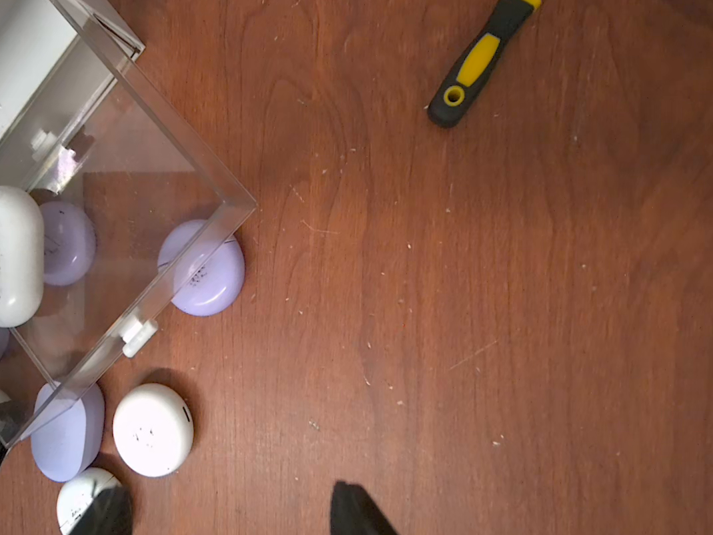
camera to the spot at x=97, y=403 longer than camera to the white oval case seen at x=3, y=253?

yes

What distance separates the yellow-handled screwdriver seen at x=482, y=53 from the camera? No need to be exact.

218 millimetres

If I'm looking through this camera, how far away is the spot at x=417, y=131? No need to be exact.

236 millimetres

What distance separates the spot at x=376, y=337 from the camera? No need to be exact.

242 millimetres

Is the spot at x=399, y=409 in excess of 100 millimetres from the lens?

yes

